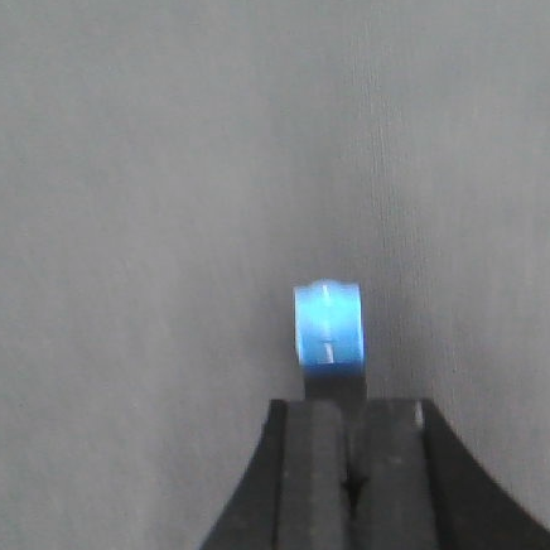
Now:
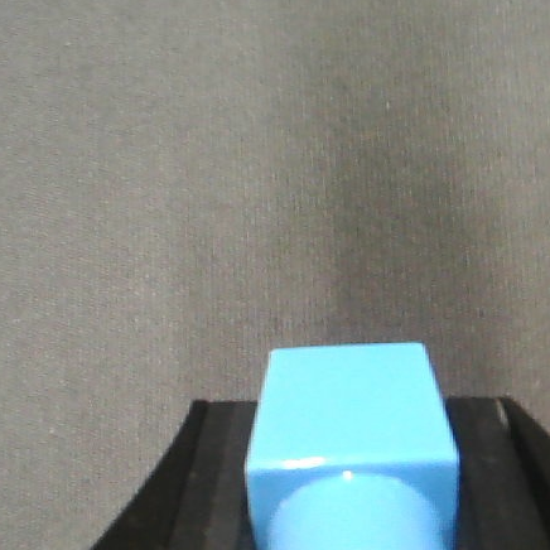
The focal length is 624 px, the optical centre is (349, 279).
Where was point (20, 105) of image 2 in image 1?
[57, 98]
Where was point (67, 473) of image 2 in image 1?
[71, 367]
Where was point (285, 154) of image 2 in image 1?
[258, 136]
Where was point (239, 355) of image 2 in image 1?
[216, 278]
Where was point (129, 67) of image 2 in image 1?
[144, 75]
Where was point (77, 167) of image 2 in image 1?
[98, 141]
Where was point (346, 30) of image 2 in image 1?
[306, 56]
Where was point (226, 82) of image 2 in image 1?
[216, 87]
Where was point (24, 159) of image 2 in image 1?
[57, 135]
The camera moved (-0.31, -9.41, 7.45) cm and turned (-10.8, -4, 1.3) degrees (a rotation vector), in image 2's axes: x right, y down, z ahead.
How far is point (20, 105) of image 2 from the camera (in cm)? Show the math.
Same point in image 1: (57, 98)
Lens distortion: small
Without the rotation = (57, 98) rotated by (10.8, 4, -1.3) degrees = (84, -24)
Disparity in y = -24 − 105 = -129 px
Pixels from centre = -24 − 279 = -303 px
Depth = (focal length × move down − pixels from centre × move ahead) ÷ disparity = (624 × (-9.41) − (-303) × 7.45) ÷ (-129) = (-5871.84 − (-2257.35)) ÷ (-129) = -3614.49 ÷ (-129) = 28.0 cm
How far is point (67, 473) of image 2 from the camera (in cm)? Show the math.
Same point in image 1: (71, 367)
Lens distortion: small
Without the rotation = (71, 367) rotated by (10.8, 4, -1.3) degrees = (125, 254)
Disparity in y = 254 − 473 = -219 px
Pixels from centre = 254 − 279 = -25 px
Depth = (focal length × move down − pixels from centre × move ahead) ÷ disparity = (624 × (-9.41) − (-25) × 7.45) ÷ (-219) = (-5871.84 − (-186.25)) ÷ (-219) = -5685.59 ÷ (-219) = 26.0 cm
